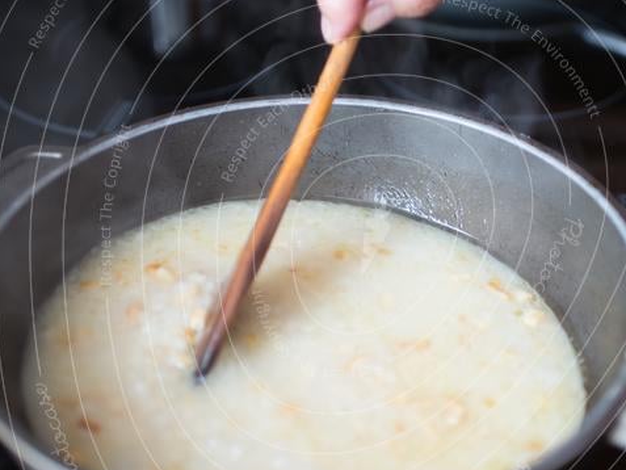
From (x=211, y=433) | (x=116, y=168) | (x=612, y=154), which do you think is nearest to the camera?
(x=211, y=433)

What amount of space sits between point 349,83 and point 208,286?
0.22 metres

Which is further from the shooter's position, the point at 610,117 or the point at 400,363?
the point at 610,117

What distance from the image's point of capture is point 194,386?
16.4 inches

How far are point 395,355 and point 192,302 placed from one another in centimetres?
10

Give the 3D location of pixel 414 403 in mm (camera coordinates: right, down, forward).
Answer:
(44, 74, 414)

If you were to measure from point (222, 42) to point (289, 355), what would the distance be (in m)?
0.31

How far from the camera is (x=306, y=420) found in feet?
1.32

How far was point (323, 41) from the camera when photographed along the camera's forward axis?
25.8 inches

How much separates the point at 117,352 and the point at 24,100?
0.65 ft

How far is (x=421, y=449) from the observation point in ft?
1.28

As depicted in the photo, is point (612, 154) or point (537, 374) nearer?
point (537, 374)

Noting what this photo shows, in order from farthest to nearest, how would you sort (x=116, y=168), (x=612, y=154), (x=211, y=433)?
(x=612, y=154), (x=116, y=168), (x=211, y=433)

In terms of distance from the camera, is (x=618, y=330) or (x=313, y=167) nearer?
(x=618, y=330)

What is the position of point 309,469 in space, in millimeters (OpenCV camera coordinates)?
(-2, 94, 380)

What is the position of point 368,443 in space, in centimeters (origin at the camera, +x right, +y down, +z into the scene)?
(2, 9, 39)

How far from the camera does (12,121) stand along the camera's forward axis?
552mm

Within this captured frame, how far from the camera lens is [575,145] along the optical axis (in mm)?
609

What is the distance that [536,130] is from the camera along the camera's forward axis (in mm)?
621

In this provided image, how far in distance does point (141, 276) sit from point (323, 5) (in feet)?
0.52

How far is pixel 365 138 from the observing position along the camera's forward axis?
51cm

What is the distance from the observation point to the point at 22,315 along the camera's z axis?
44cm

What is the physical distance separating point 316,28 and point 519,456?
1.22 feet
